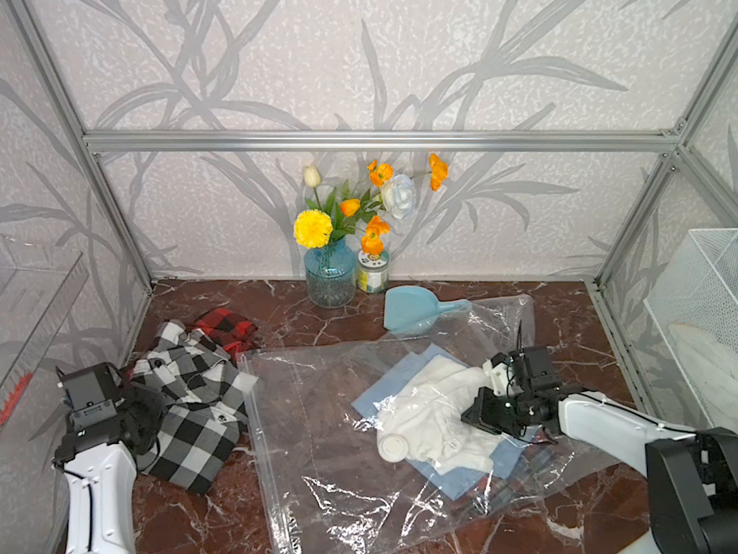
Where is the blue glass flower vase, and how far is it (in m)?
(332, 282), 1.100 m
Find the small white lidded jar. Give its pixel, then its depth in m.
(371, 278), 1.175 m
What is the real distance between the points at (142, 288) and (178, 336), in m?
0.380
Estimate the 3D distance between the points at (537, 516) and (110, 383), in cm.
74.7
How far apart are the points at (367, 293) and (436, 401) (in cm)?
37.3
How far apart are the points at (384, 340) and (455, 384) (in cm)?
20.6
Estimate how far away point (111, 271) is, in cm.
111.5
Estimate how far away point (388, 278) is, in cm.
120.6
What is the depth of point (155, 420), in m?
0.753
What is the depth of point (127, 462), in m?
0.564
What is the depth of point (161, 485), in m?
0.899
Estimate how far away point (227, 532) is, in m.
0.844
